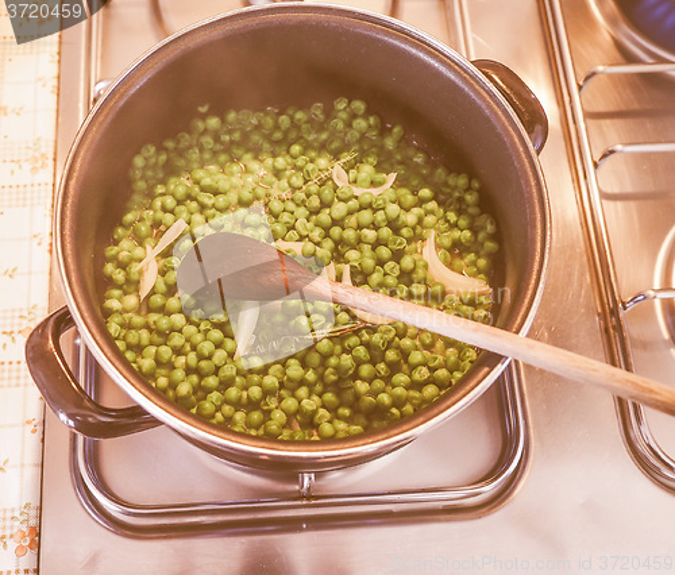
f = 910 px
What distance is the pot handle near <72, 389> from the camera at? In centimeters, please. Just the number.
42.6

